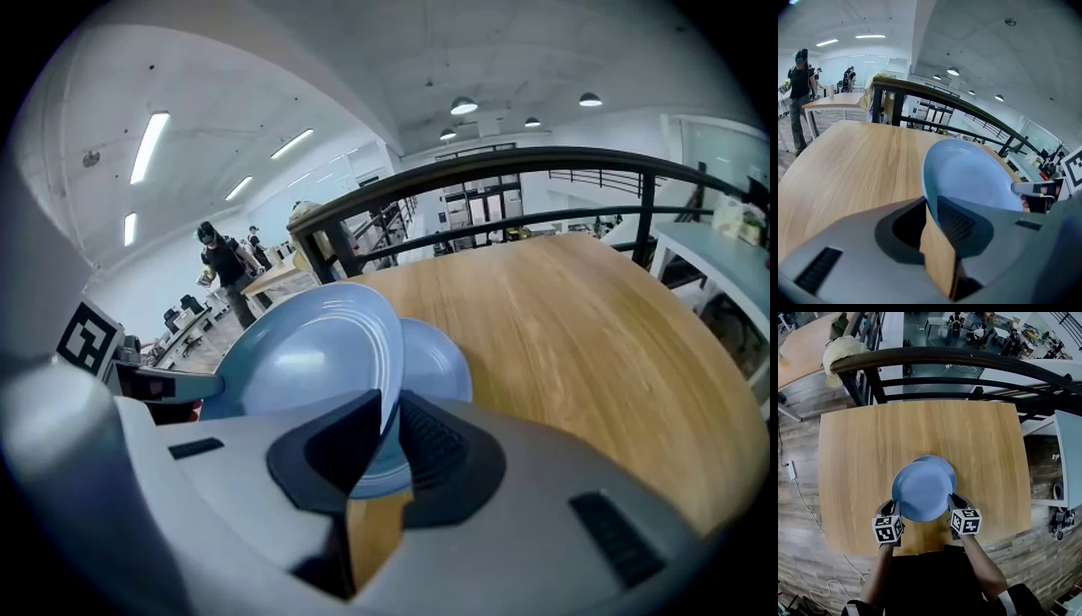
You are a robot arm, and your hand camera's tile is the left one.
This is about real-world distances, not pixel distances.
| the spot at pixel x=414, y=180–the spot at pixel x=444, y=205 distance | 632.0 centimetres |
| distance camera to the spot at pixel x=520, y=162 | 39.0 centimetres |
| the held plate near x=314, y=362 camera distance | 18.0 centimetres |
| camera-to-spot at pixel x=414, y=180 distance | 48.7 centimetres |
